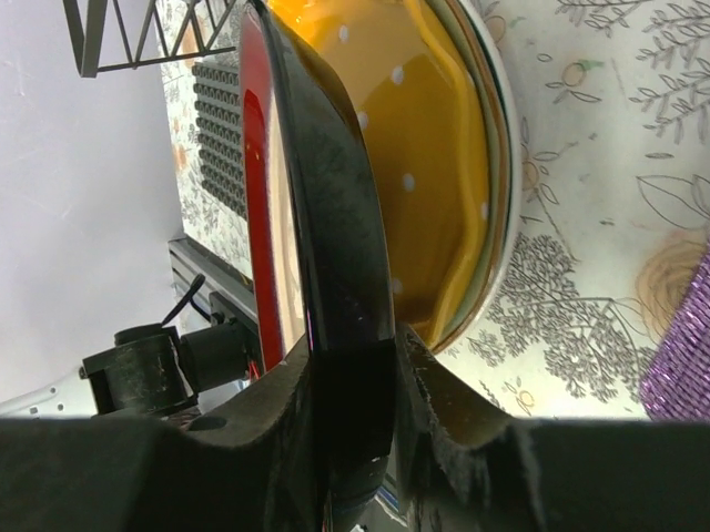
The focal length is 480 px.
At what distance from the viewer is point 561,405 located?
8.06 inches

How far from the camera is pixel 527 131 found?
0.628ft

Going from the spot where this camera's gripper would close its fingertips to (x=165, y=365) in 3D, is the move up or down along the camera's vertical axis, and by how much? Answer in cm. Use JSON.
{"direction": "down", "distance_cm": 7.2}

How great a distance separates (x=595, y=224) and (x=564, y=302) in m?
0.035

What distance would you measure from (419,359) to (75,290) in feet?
2.358

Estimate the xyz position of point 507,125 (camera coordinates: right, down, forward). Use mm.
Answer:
(54, -50, 169)

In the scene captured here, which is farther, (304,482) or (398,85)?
(398,85)

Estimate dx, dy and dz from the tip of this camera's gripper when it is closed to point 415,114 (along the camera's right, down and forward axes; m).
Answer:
(0.022, -0.079, 0.037)

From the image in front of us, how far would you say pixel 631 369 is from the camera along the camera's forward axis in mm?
175

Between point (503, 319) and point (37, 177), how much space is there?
0.647 meters

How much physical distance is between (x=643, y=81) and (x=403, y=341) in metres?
0.118

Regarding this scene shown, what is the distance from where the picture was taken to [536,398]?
21.6cm

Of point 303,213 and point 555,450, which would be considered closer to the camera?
point 555,450

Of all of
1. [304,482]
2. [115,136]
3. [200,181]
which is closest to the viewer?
[304,482]

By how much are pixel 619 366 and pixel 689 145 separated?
8.3 cm

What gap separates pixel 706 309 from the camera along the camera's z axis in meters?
0.122

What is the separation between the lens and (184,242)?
28.00 inches

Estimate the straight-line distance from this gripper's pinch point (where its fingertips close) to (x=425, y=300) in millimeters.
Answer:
45

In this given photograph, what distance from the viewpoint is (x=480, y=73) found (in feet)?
0.540

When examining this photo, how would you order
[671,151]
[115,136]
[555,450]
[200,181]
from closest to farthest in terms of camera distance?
[555,450] → [671,151] → [200,181] → [115,136]

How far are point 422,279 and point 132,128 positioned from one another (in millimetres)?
625

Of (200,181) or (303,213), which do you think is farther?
(200,181)

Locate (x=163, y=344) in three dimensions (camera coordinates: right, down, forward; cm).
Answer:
(-17.9, 7.3, 45.1)

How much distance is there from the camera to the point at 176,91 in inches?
22.19

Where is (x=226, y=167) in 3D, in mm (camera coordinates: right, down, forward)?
(-118, -90, 443)

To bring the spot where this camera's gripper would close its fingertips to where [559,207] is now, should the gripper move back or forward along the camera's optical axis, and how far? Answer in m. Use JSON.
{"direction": "forward", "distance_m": 0.037}

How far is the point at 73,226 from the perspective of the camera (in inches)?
26.27
